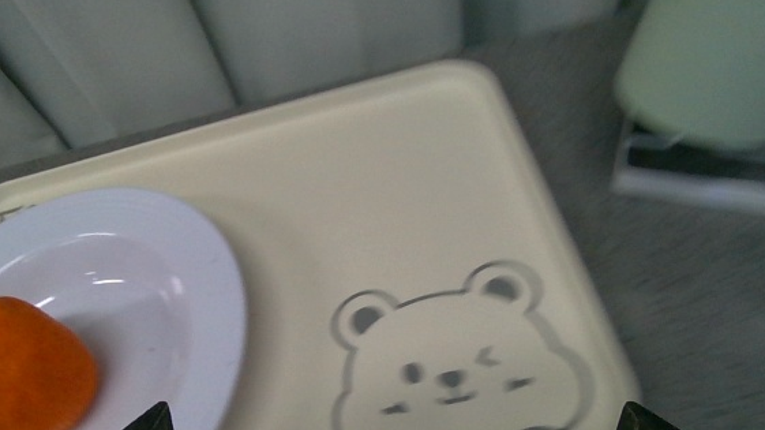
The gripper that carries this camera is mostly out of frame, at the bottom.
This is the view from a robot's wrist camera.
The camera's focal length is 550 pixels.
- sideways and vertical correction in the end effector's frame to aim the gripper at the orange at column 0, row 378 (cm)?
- 15.3 centimeters left; 7.6 centimeters down
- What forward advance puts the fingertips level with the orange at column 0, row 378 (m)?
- 0.106 meters
